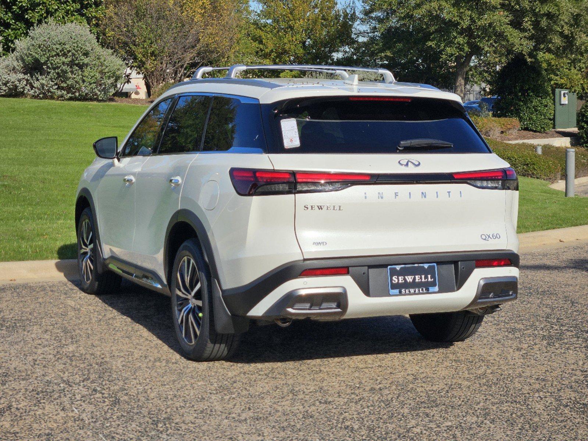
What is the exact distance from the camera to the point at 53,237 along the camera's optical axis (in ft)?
32.1

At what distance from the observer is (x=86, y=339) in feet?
19.3

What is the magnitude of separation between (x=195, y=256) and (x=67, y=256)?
163 inches

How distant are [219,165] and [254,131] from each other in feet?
1.02

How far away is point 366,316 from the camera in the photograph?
471 centimetres

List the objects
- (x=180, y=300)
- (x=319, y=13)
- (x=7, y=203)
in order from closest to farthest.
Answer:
1. (x=180, y=300)
2. (x=7, y=203)
3. (x=319, y=13)

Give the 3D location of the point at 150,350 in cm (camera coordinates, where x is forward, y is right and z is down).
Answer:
(561, -101, 92)

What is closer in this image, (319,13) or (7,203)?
(7,203)

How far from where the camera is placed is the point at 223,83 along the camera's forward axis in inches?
216

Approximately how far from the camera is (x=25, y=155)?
685 inches

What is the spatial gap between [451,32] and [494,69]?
20.3ft

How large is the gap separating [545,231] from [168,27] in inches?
1123

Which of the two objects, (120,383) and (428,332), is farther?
(428,332)

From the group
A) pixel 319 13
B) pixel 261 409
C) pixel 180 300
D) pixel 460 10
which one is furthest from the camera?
pixel 319 13

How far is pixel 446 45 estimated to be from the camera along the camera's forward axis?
1375 inches

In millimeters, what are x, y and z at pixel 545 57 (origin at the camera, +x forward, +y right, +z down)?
(33125, 10465, -6801)

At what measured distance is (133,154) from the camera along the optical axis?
21.7 feet

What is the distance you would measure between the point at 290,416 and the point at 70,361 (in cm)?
179

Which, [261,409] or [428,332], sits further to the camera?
[428,332]

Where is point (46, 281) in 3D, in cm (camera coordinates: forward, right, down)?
(812, -253, 62)

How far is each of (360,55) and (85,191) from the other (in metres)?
38.1

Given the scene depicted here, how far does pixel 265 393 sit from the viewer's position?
4.68 meters

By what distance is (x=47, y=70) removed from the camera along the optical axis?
3033 cm
